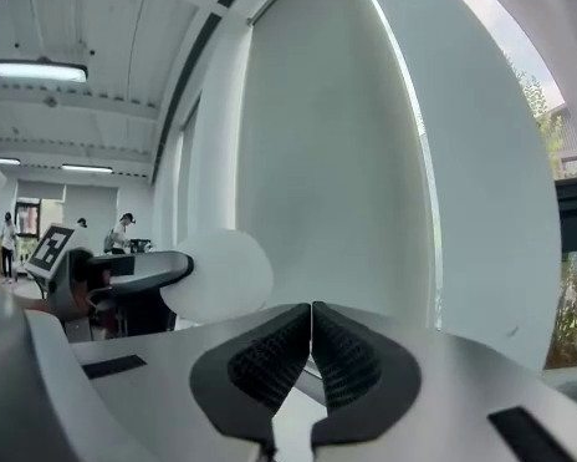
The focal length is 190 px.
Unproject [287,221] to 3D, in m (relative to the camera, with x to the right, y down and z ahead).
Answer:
(-0.002, -0.031, 0.585)

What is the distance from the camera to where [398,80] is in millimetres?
290

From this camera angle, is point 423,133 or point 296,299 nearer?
point 423,133

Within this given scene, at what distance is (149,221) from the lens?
4.366 metres

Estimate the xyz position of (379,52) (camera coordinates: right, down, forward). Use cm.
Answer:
(21.6, -43.3, 30.7)

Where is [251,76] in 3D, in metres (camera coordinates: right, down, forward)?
(-0.207, -0.775, 0.770)

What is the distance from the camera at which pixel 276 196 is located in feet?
2.043

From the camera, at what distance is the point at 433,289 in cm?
28.7

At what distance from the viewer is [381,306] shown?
372mm

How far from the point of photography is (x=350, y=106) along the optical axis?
39.0 centimetres

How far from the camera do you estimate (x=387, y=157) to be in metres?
0.338

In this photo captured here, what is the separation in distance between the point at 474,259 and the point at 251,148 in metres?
0.803

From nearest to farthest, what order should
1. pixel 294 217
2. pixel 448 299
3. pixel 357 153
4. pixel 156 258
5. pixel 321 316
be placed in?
1. pixel 321 316
2. pixel 156 258
3. pixel 448 299
4. pixel 357 153
5. pixel 294 217

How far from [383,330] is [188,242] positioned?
20.7cm

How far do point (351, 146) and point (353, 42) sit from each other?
326mm

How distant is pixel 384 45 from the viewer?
11.49 inches

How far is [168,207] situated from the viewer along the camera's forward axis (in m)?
2.216

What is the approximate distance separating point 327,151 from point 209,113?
697 millimetres

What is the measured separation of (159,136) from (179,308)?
10.899 ft

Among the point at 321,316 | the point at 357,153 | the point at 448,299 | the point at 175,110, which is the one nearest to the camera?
the point at 321,316

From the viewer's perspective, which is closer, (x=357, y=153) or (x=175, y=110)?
(x=357, y=153)

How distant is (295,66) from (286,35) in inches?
9.87

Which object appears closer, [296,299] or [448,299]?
[448,299]
